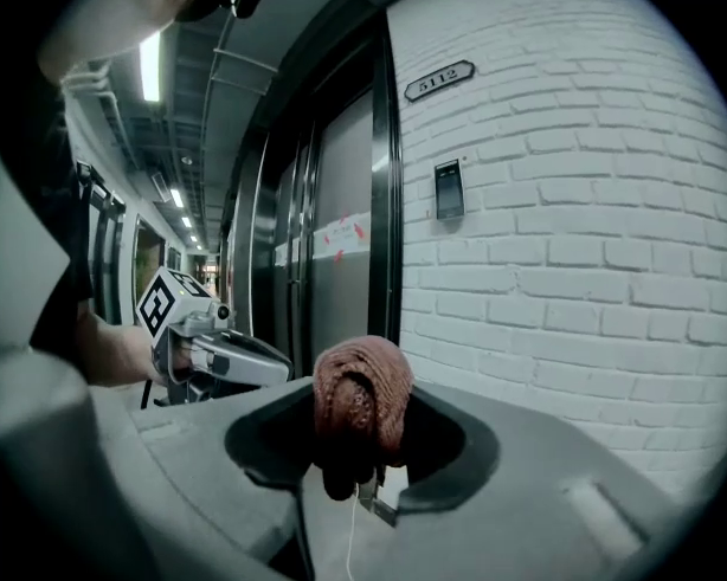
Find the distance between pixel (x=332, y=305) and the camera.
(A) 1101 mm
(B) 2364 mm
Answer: A
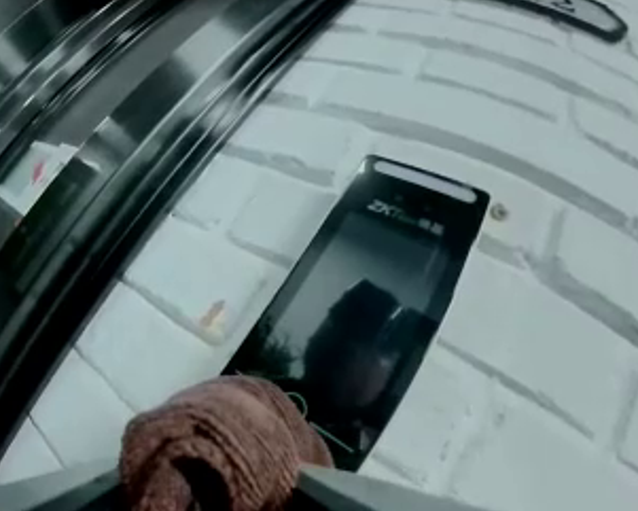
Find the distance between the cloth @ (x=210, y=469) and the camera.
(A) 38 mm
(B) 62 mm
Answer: B
